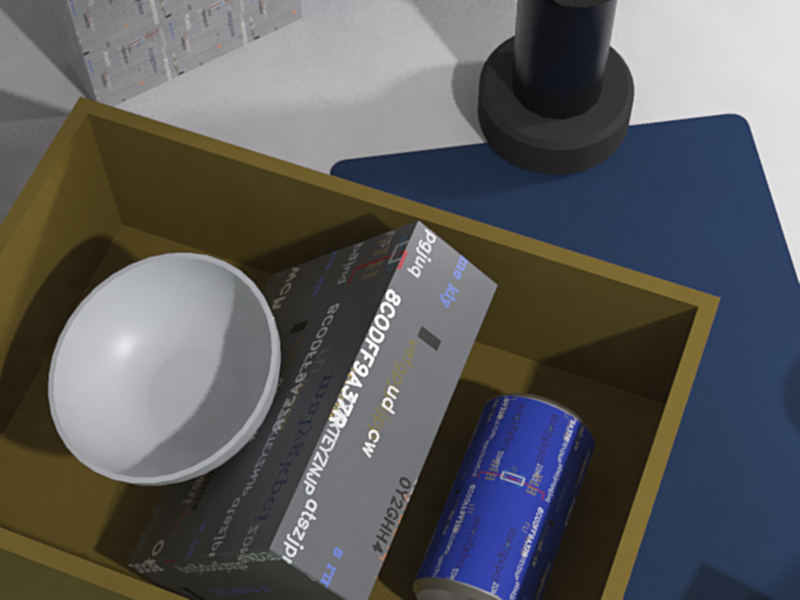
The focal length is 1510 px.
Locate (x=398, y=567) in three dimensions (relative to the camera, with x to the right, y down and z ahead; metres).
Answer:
(-0.001, 0.150, 0.847)

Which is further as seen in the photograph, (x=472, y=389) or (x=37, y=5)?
(x=37, y=5)

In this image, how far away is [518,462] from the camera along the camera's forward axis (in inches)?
31.75

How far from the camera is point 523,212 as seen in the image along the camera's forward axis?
0.969 m

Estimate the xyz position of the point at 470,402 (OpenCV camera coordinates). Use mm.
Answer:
(42, 61, 898)

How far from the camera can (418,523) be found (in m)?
0.860

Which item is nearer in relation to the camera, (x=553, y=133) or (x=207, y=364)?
(x=207, y=364)

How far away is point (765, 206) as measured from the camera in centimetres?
96.9

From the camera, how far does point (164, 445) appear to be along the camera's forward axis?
809 millimetres

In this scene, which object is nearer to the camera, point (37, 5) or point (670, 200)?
point (670, 200)

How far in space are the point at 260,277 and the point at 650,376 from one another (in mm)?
250

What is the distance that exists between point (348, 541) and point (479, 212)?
12.22 inches

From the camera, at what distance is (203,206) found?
905mm

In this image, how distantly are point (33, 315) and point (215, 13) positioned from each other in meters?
0.250

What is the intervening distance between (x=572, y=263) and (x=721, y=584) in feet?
0.661

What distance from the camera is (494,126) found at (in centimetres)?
97.0

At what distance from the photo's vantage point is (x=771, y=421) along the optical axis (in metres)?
0.892
